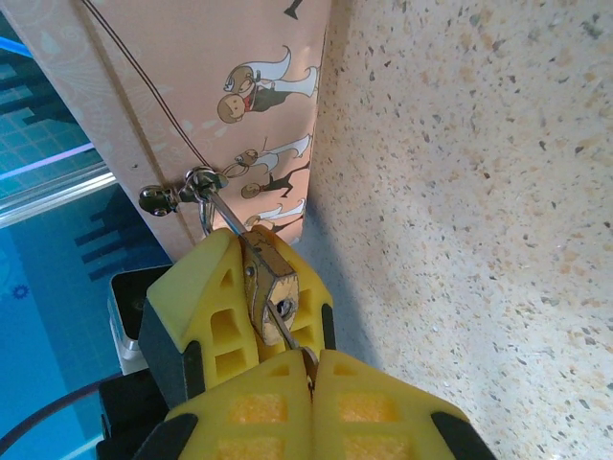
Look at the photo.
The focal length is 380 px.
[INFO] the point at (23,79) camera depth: 592 mm.
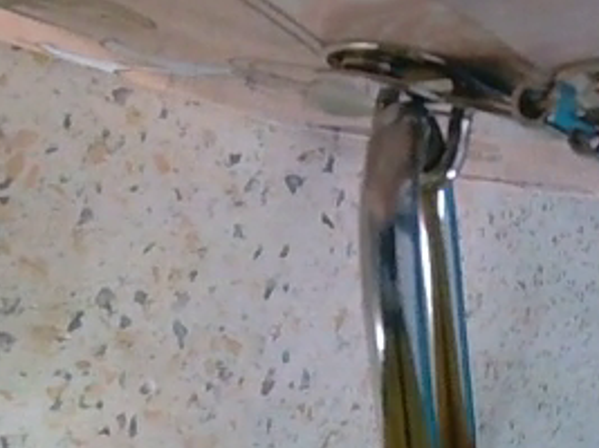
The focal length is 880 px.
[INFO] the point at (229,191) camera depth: 140 mm.
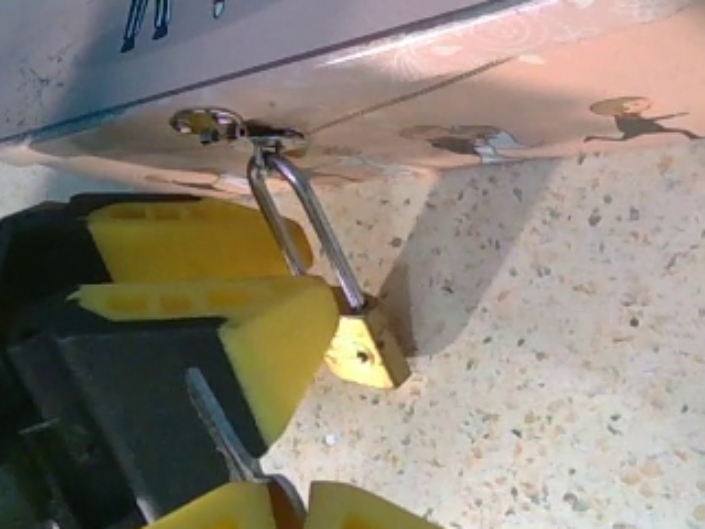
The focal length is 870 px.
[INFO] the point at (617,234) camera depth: 213 mm.
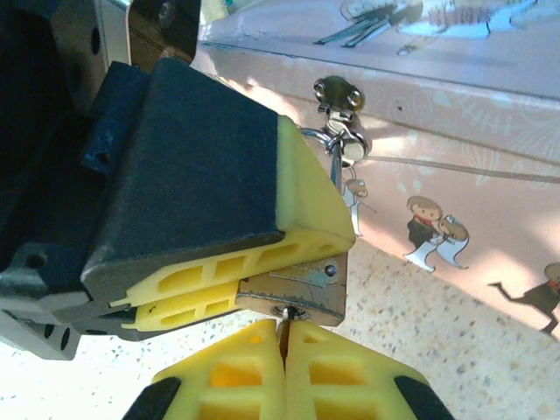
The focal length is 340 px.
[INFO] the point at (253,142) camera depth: 80 mm.
